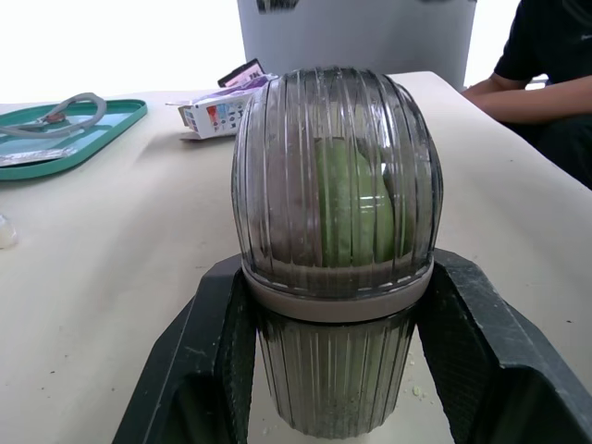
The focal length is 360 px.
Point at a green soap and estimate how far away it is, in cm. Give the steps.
Position in the image: (348, 203)
Edges: (351, 148), (359, 265)
Apparent size = sqrt((359 - 351)**2 + (265 - 148)**2) = 117 px
Real size ~ 2.1 cm
Distance from the camera = focal length * real size / apparent size = 360 * 2.1 / 117 = 6.5 cm
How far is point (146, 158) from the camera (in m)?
0.350
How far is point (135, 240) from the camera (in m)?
0.232
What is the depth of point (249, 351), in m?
0.081
